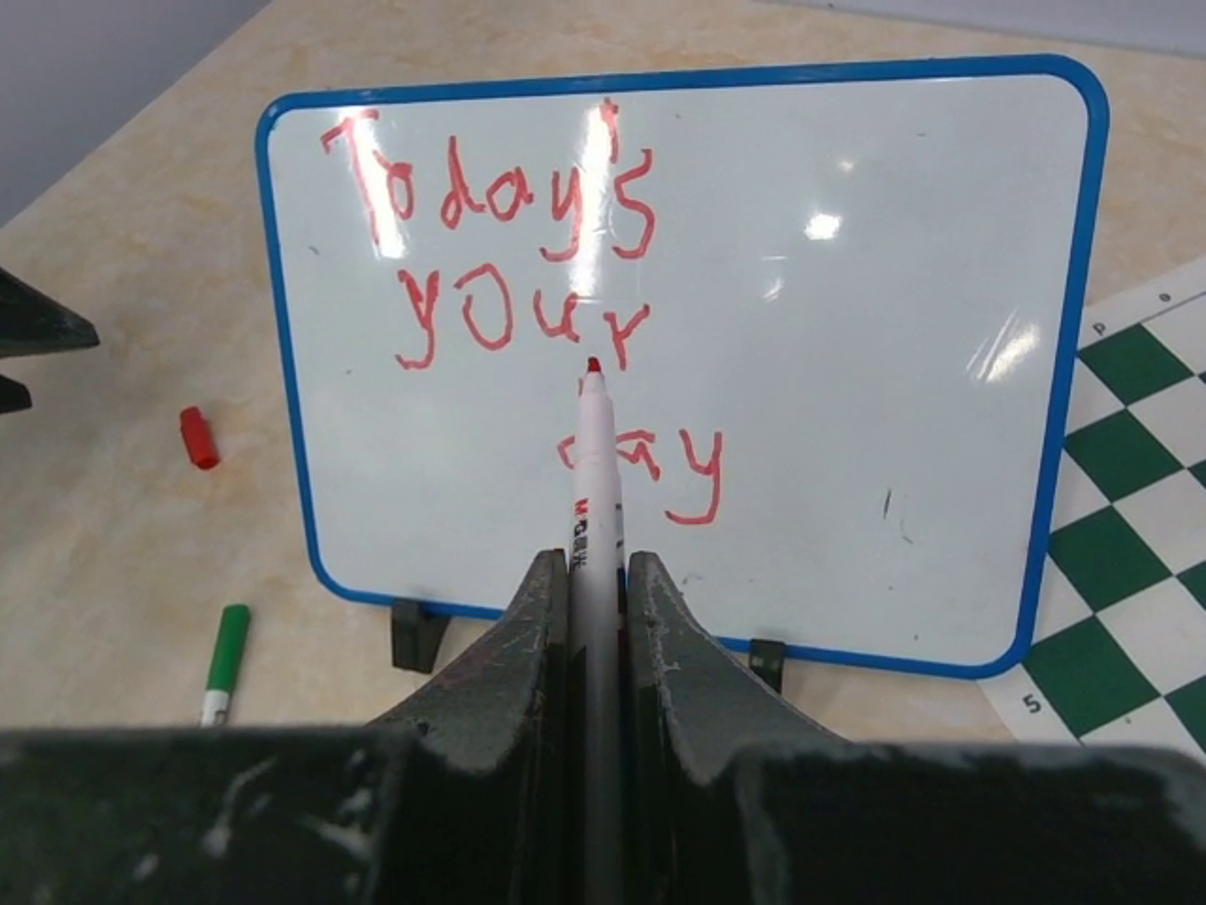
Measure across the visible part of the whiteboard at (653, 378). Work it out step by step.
True size ≈ 29.7 cm
Opposite edges: (287, 393), (1070, 363)
Size in the image = sqrt((1070 - 287)^2 + (393 - 363)^2) = 784 px
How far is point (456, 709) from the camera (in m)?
0.074
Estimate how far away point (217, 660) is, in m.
0.374
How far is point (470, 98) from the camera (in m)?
0.284
